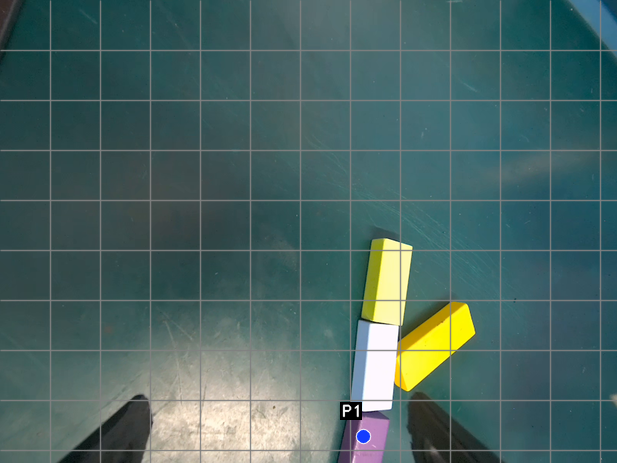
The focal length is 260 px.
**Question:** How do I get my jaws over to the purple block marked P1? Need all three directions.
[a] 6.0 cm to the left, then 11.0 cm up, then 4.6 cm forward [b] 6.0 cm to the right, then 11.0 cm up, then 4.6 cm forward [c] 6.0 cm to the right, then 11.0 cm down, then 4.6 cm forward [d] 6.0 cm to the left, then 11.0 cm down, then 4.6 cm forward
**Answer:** [c]

